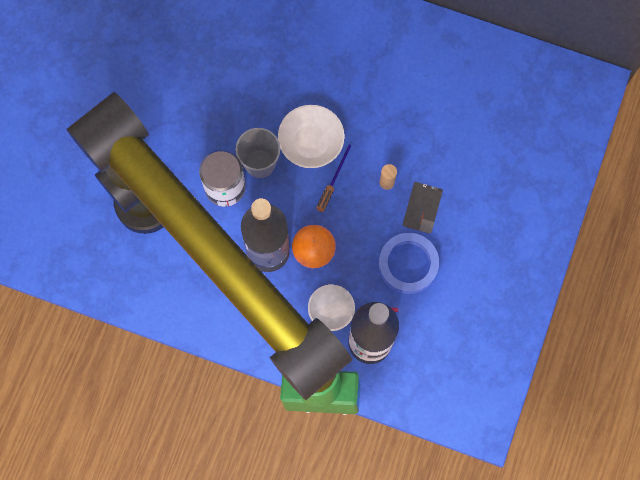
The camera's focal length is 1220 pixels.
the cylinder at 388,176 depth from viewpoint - 2.1 meters
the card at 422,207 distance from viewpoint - 2.2 meters
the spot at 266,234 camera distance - 1.9 meters
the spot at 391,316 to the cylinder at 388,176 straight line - 0.3 meters
